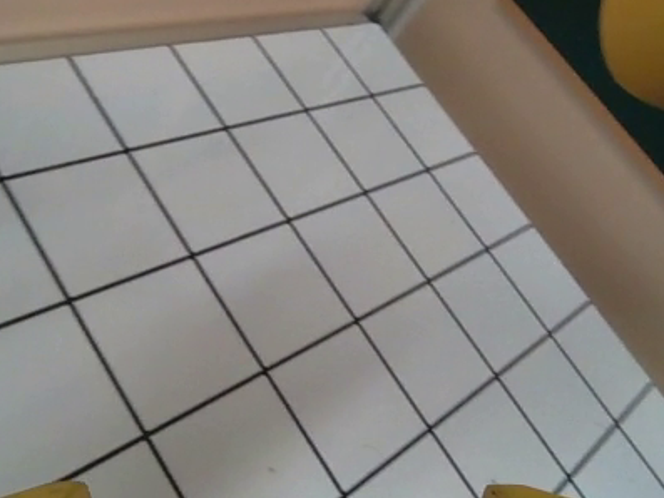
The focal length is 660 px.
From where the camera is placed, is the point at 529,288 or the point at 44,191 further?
the point at 529,288

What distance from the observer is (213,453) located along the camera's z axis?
409 mm

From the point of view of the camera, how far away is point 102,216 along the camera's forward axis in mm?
459

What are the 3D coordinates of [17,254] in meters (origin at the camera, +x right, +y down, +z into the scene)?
(-0.203, 0.004, 0.411)

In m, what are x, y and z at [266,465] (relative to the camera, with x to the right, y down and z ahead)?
(-0.043, 0.141, 0.424)

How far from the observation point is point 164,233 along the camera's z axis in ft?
1.57

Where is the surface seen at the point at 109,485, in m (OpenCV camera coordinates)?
(-0.128, 0.136, 0.365)

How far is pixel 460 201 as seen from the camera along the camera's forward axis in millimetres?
688

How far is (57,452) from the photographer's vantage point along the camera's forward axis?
361 millimetres

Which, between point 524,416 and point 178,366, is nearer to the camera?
point 178,366

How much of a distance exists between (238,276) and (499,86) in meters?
0.44

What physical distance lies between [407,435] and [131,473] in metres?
0.21

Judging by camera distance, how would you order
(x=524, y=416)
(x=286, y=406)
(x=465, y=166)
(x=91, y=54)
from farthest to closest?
1. (x=465, y=166)
2. (x=524, y=416)
3. (x=91, y=54)
4. (x=286, y=406)

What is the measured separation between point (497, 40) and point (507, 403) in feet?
1.38

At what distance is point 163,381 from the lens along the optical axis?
0.42 m

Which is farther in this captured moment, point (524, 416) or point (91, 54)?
point (524, 416)

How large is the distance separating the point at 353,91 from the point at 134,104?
250 mm

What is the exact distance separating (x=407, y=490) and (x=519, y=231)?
0.34 metres

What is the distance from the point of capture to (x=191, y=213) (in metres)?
0.50

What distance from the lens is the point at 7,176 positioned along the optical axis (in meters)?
0.44

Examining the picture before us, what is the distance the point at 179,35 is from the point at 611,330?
523mm

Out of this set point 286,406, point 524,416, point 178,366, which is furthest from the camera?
point 524,416

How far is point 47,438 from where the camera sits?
36.2 centimetres
